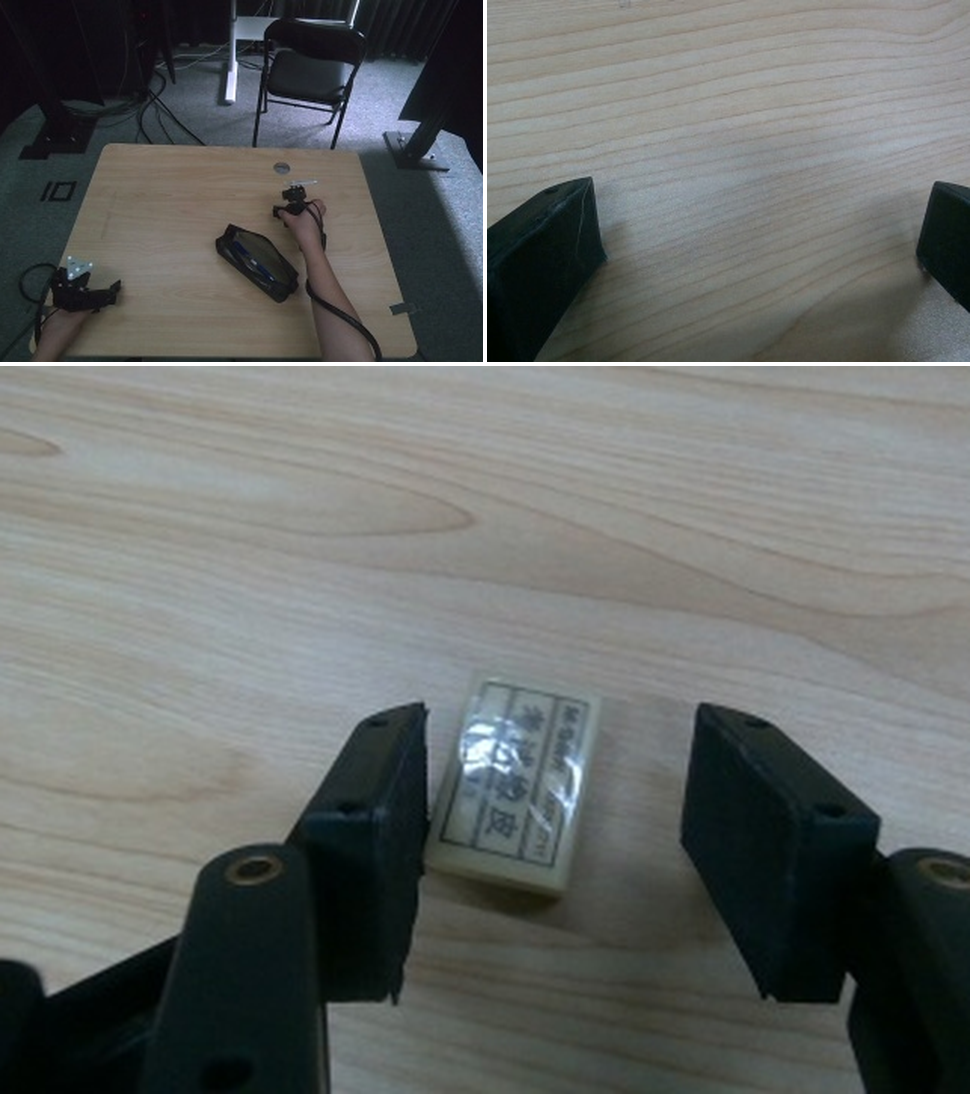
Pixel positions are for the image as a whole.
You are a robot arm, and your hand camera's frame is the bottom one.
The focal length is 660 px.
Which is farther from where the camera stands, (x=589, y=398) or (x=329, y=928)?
(x=589, y=398)

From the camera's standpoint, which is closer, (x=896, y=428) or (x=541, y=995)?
(x=541, y=995)

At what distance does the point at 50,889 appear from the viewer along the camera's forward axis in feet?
0.376

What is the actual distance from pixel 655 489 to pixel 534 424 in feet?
0.101

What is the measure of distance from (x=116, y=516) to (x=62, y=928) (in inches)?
3.39

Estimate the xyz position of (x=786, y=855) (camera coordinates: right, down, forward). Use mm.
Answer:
(32, 13, 69)

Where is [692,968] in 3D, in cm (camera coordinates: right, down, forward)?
(3.3, 3.7, 10.2)

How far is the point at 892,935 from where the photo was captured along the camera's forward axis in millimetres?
62

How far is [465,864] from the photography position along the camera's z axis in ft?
0.323

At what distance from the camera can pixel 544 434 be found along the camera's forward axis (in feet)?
0.467

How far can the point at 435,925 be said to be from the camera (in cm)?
10.8

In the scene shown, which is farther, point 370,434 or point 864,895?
point 370,434

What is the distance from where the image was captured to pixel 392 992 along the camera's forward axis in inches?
3.03

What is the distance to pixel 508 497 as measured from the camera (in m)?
0.137

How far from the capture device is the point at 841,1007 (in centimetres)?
9.9

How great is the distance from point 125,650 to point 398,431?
2.90 inches

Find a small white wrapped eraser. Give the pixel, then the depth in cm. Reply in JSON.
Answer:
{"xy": [513, 783], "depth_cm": 10.2}
